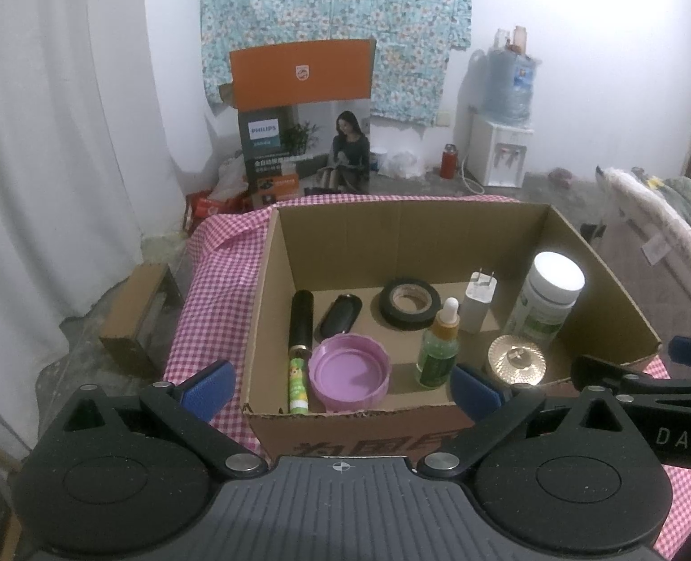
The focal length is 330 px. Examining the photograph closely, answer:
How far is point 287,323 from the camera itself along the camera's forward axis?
311 millimetres

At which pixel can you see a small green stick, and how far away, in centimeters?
[298,387], 26.9 centimeters

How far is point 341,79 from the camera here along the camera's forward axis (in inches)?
36.05

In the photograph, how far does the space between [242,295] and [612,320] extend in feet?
1.267

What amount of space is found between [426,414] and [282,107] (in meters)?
1.022

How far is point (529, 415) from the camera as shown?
0.243ft

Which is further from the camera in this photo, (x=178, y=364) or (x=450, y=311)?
(x=178, y=364)

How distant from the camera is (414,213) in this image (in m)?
0.327

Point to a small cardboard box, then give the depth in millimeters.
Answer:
(138,318), 738 millimeters

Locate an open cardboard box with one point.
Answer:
(270, 278)

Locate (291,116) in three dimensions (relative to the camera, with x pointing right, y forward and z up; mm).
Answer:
(-171, 971, 521)

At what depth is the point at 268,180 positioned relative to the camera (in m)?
1.103

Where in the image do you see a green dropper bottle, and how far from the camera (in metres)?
[439,349], 0.249 metres

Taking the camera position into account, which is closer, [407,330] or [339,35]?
[407,330]

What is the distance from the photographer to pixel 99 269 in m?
1.005

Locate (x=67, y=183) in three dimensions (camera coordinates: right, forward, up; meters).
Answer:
(-0.918, 0.793, 0.327)

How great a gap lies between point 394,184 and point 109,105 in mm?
1346

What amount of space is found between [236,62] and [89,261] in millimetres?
844

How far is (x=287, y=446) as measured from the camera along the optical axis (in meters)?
0.178

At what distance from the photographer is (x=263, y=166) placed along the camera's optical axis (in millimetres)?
1064

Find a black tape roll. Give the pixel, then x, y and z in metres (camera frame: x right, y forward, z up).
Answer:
(410, 303), at (0.070, 0.358, -0.025)

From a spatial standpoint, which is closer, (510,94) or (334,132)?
(334,132)

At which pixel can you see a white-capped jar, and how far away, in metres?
[546, 300], 0.238 metres
